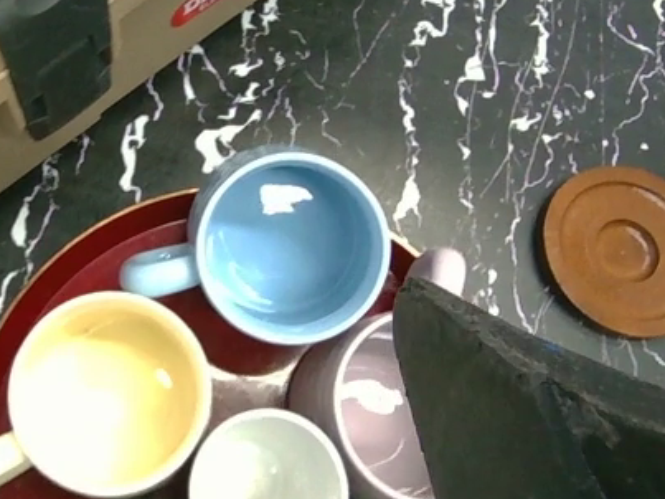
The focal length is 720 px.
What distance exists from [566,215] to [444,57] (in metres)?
0.131

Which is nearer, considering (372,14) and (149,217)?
(149,217)

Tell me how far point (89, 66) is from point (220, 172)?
82 millimetres

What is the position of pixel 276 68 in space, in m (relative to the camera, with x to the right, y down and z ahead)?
(-0.038, -0.121, 0.474)

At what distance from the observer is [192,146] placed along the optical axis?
0.446m

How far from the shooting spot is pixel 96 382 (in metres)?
0.324

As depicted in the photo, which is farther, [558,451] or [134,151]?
[134,151]

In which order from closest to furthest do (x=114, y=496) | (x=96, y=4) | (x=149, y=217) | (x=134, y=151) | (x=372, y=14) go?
(x=96, y=4), (x=114, y=496), (x=149, y=217), (x=134, y=151), (x=372, y=14)

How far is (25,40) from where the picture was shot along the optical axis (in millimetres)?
244

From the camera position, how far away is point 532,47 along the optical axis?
0.521 meters

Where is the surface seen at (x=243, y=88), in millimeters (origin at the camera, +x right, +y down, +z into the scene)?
(-59, -106, 465)

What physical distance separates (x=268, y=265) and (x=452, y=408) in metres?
0.287

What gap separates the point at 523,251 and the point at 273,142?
171 millimetres

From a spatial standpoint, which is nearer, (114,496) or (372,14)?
(114,496)

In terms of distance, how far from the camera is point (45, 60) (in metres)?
0.265

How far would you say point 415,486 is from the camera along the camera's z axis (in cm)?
39.6

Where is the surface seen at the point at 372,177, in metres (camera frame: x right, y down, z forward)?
(0.023, -0.046, 0.468)

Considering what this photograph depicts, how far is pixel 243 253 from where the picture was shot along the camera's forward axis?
41.0 centimetres

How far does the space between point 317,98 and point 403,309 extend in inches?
13.42

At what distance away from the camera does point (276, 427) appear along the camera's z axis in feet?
1.059

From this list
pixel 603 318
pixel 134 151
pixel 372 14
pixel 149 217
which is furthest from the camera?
pixel 372 14

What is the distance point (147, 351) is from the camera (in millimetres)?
332

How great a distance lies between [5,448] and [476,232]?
1.002 feet
